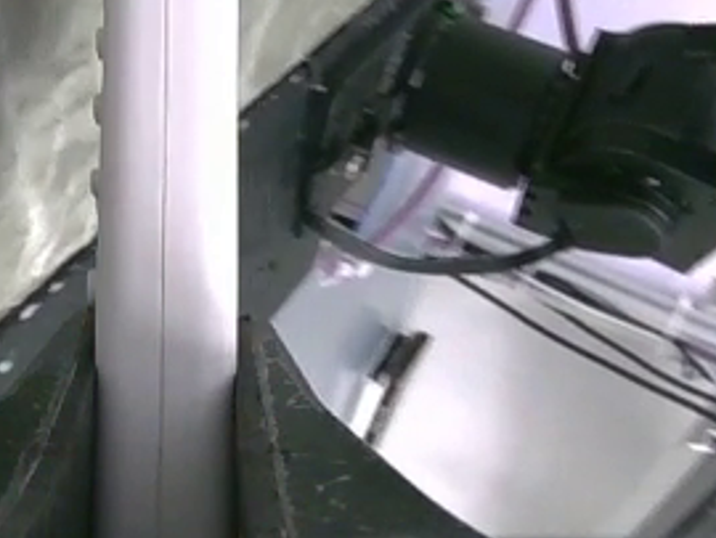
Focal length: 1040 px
how far away is pixel (91, 245) from the camera in this shot
In mm, please. Just the number.
246
How far is pixel (356, 62) from me, looking through this camera in mm? Just the number.
376
What depth would a depth sensor at the camera report for pixel (184, 120) in mm? Just the number.
118
how far away is pixel (33, 237) from the camera in this shot
In mm, please. Just the number.
216
Next, the distance between pixel (356, 62) and pixel (184, 120). In mm, please. Just the number.
265
Report the depth value at pixel (351, 404). In mm, please. Just the number.
791
What's the extra depth of pixel (611, 435) beyond pixel (399, 162) in mm? Just the number.
457
